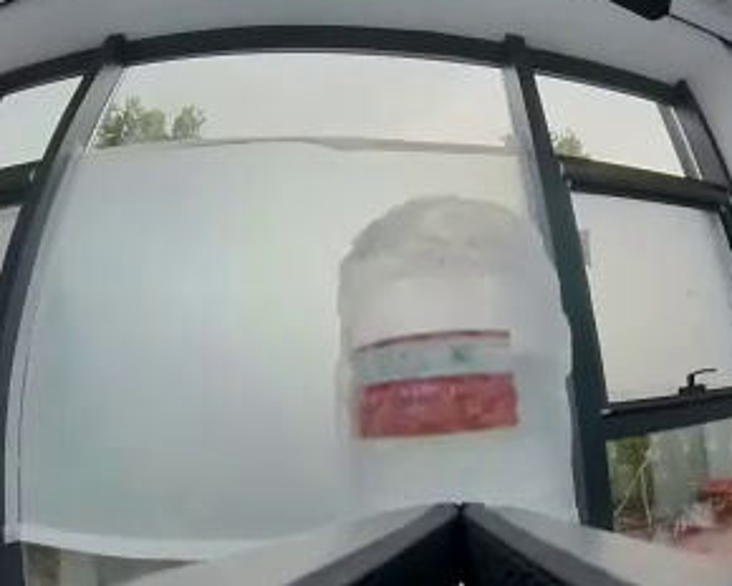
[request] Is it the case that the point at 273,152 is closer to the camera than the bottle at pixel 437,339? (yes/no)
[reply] No
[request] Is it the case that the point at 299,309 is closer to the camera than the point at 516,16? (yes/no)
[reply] Yes
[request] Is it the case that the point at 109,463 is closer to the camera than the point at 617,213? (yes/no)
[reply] Yes
